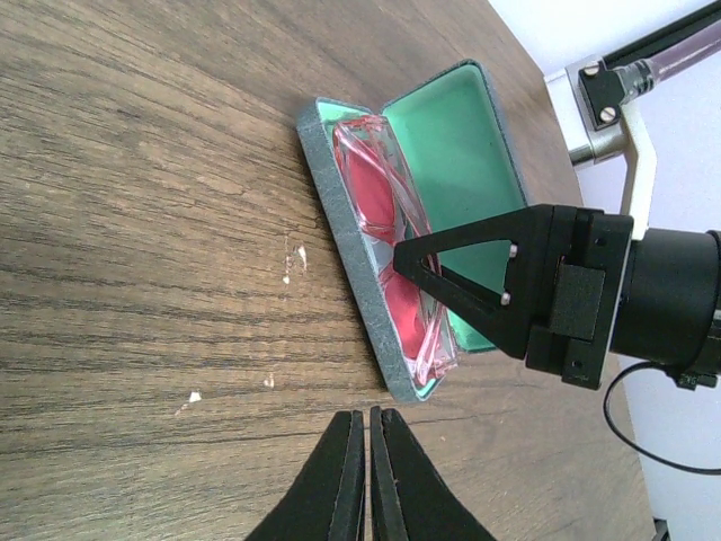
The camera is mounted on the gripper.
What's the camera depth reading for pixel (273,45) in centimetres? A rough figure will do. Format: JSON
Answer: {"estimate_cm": 24}
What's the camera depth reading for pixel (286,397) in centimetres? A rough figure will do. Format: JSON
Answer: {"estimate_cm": 19}
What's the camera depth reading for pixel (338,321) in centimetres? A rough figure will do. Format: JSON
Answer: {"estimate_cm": 23}
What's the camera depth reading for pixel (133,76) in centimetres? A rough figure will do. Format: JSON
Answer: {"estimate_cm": 17}
